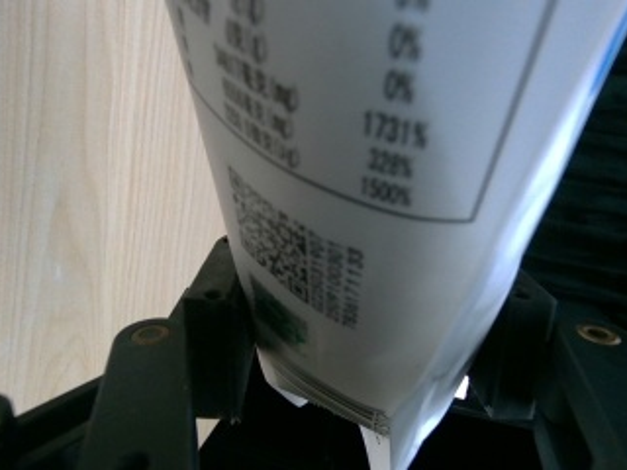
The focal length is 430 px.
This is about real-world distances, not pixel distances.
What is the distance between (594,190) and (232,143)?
197.1cm

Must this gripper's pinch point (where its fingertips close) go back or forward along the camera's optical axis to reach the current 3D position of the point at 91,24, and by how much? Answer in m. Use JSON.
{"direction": "forward", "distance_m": 0.069}

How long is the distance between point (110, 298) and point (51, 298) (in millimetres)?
45

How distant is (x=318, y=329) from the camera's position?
71 mm

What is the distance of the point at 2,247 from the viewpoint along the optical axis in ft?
0.537

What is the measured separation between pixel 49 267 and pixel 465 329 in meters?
0.187

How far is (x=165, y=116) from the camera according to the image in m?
0.252

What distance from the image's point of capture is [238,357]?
7.9cm

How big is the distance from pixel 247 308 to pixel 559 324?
0.055 meters

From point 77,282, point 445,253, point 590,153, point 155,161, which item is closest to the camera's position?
point 445,253

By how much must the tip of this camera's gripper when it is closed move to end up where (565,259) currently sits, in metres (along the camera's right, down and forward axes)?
(1.040, 0.096, 1.658)

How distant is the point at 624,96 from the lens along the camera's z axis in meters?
1.569

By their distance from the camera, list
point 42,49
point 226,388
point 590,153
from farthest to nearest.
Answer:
point 590,153 → point 42,49 → point 226,388

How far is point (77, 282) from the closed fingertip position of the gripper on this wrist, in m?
0.159

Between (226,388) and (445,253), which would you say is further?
(226,388)

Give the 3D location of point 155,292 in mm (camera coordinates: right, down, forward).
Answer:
(-106, 39, 287)

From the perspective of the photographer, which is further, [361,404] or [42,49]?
[42,49]

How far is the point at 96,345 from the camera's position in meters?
0.236

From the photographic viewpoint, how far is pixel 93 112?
19.4 cm

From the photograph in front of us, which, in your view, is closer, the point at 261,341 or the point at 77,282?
the point at 261,341

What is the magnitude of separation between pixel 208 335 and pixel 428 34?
60 mm

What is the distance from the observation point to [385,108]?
0.142 ft

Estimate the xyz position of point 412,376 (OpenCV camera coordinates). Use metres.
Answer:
(0.017, 0.024, 0.072)

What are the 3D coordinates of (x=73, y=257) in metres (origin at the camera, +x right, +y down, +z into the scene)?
(-0.115, 0.011, 0.203)

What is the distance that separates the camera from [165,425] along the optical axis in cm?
5.2

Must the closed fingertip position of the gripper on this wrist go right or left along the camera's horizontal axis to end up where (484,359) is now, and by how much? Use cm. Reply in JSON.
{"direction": "right", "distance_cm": 2.4}
